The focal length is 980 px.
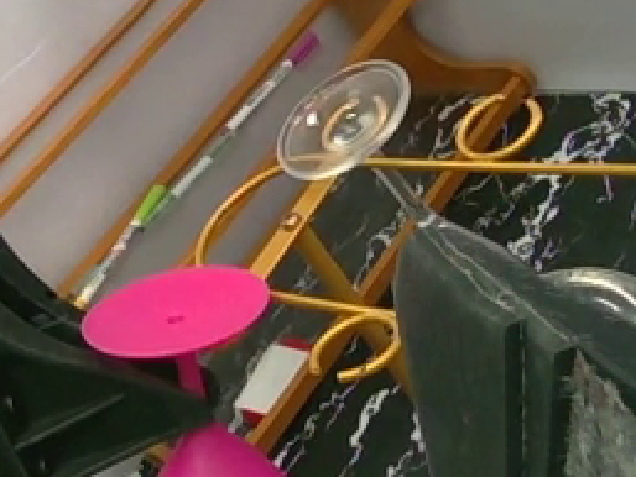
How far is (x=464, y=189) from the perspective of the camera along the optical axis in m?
0.91

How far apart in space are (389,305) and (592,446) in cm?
76.3

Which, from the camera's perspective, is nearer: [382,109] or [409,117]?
[382,109]

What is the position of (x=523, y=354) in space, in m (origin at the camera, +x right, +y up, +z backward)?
(0.021, -0.012, -0.109)

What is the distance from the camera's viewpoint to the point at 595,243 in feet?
2.59

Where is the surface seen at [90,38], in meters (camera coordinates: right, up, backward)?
(-0.205, 0.181, -0.853)

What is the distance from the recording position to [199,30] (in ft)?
3.03

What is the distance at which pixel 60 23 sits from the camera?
0.83 m

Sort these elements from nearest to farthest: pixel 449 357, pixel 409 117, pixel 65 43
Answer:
pixel 449 357, pixel 65 43, pixel 409 117

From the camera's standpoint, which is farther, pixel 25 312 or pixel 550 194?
pixel 550 194

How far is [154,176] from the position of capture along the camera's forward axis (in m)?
0.91

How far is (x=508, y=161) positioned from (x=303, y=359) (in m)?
0.24

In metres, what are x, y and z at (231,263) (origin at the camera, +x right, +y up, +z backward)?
(-0.084, -0.023, -0.937)

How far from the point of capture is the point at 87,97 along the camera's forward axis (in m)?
0.85

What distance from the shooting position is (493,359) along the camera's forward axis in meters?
0.12

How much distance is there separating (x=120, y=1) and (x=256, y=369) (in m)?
0.35

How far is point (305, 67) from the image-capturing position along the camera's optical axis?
940mm

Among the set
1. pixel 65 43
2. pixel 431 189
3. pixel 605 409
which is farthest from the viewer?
pixel 431 189

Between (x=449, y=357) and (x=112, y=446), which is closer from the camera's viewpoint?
(x=449, y=357)

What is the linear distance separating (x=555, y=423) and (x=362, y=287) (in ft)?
2.49

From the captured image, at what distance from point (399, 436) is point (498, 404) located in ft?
2.17

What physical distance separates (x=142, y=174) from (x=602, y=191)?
398 millimetres

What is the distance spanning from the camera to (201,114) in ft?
3.07
